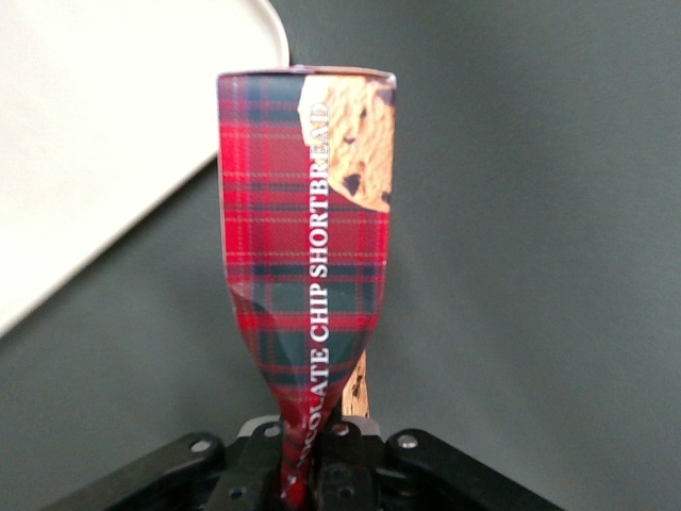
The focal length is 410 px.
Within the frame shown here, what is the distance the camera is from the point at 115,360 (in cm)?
20.9

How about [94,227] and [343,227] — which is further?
[94,227]

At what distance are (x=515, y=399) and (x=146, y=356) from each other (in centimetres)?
20.1

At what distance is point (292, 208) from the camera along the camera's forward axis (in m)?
0.096

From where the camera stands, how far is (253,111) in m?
0.091

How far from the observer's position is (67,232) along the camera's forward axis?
199 millimetres

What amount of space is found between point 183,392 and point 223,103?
0.171m

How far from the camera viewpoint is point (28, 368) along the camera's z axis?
205 millimetres

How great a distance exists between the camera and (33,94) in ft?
0.621

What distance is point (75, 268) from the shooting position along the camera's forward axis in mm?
201

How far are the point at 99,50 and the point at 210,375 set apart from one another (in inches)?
6.46

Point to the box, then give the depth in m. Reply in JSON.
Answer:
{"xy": [303, 235], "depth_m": 0.097}

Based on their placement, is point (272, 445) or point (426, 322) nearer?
point (272, 445)

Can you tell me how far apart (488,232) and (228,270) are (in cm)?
15.8

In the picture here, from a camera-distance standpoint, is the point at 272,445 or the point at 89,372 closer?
the point at 272,445

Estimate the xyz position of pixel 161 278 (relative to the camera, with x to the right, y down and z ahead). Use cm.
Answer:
(-9.1, 0.9, 20.5)

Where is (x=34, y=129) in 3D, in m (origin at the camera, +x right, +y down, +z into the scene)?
(-0.144, -0.061, 0.191)

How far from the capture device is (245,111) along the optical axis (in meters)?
0.091
